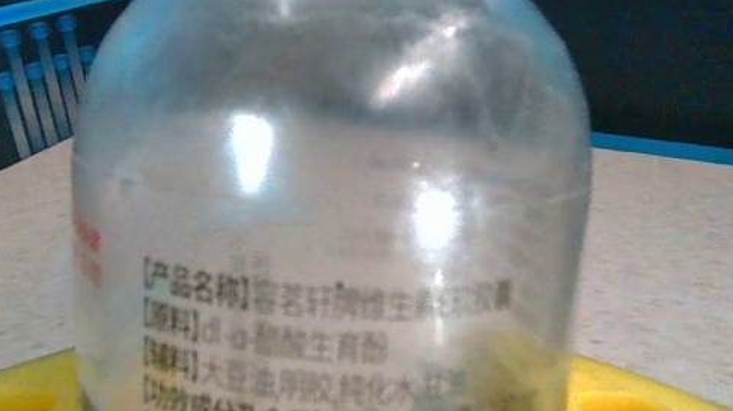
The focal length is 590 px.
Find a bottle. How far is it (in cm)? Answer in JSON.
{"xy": [330, 181], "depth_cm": 4.8}
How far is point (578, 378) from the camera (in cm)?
7.3
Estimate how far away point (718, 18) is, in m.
0.54
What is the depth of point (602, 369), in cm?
7.7
